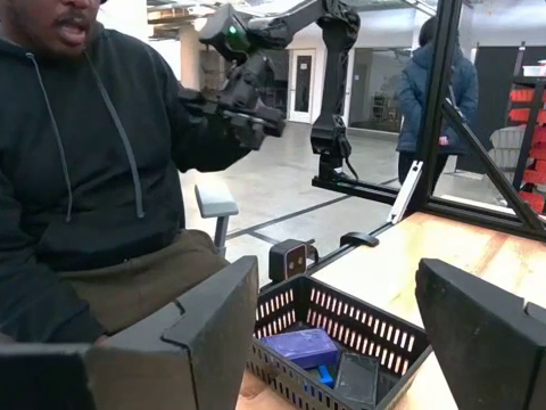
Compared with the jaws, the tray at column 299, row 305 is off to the left.
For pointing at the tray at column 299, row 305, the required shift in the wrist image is down.
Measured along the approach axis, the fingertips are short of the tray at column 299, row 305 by twenty-three centimetres.
